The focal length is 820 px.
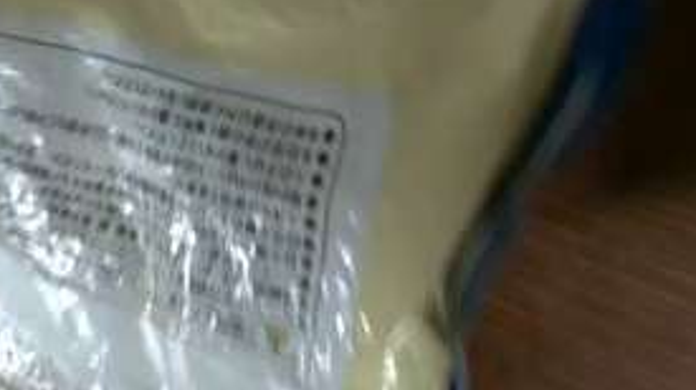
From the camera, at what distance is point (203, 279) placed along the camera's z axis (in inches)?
4.99

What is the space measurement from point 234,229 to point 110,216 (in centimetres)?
2.8

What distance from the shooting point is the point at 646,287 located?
4.98 inches

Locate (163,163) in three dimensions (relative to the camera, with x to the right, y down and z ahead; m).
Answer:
(-0.029, -0.005, 0.127)

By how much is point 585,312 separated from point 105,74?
8.6 centimetres

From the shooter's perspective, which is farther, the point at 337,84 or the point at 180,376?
the point at 180,376

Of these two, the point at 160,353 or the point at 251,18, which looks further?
the point at 160,353

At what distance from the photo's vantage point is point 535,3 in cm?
9.7

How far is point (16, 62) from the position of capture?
141 millimetres

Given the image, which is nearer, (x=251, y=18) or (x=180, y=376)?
(x=251, y=18)

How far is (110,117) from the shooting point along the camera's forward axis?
132mm

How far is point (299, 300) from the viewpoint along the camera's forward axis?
116 mm

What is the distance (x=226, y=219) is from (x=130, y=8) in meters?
0.036

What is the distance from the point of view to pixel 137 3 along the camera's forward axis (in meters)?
0.124

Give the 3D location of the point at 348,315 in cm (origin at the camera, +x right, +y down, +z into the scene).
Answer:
(0.0, 1.6, 11.1)

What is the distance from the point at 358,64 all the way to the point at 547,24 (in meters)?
0.024

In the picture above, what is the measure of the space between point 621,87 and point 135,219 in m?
0.077

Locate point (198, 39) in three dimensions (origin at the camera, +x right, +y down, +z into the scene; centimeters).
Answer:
(-2.2, -2.2, 11.9)

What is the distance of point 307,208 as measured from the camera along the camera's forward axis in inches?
4.46

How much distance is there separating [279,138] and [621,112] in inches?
1.93

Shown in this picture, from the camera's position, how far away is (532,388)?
0.143m
